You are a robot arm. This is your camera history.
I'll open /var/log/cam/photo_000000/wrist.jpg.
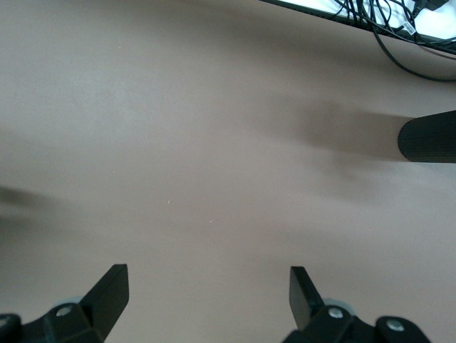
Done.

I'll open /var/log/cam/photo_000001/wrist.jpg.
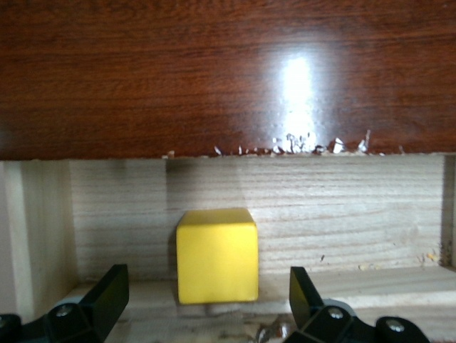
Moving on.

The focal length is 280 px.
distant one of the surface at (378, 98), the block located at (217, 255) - The block located at (217, 255).
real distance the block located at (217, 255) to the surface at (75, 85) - 11.7 cm.
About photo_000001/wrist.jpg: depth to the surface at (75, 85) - 12.1 cm.
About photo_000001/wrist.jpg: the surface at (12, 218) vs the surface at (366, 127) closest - The surface at (366, 127).
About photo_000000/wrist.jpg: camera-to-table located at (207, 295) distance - 59.8 cm.
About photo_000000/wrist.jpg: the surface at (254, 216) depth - 59.3 cm.
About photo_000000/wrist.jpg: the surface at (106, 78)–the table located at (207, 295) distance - 50.6 cm.
